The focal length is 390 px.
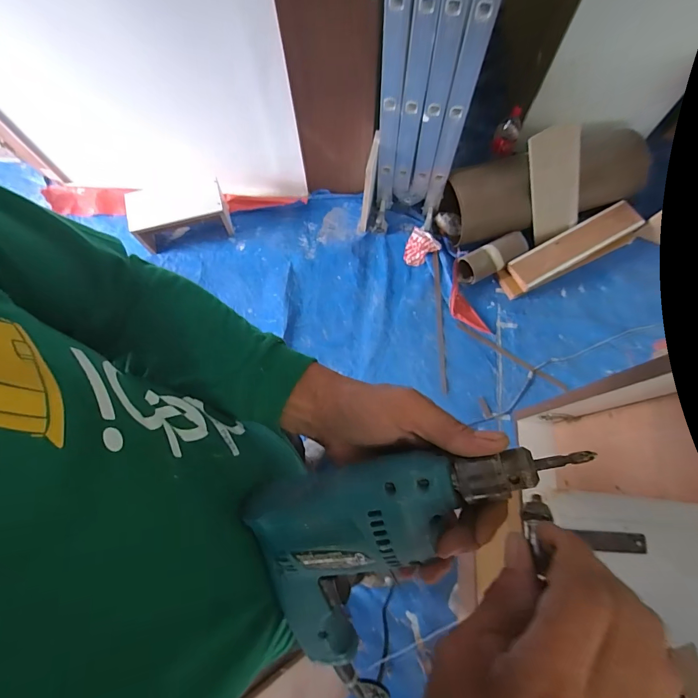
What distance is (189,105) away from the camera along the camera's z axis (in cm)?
154.6

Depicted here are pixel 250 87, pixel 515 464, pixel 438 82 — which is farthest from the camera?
pixel 250 87

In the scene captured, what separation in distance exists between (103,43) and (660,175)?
230.9cm

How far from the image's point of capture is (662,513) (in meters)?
0.72

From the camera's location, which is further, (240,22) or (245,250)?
(245,250)

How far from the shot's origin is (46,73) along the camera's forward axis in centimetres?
139.8

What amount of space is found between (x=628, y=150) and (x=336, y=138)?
117.5 cm

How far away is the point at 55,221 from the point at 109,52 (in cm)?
157.6

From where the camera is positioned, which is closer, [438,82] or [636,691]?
[636,691]

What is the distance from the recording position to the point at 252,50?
1299 millimetres

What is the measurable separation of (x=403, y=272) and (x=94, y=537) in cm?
157.5

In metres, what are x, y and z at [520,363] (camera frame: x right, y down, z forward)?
(0.668, 0.057, 1.518)

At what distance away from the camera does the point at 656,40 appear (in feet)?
4.25

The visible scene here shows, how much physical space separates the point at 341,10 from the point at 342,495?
1.36m

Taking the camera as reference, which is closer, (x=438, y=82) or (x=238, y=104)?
(x=438, y=82)

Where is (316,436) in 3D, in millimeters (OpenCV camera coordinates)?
(-27, 73, 327)

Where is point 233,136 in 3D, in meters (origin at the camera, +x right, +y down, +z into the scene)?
(-0.493, -0.906, 1.659)

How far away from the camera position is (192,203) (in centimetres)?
193.2

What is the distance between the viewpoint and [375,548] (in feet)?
0.83

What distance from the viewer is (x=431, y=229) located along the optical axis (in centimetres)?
167.1

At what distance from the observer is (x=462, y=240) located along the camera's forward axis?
162.7 centimetres

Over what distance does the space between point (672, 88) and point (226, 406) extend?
1.92 meters

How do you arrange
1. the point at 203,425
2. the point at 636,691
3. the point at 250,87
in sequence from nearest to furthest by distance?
the point at 636,691 → the point at 203,425 → the point at 250,87
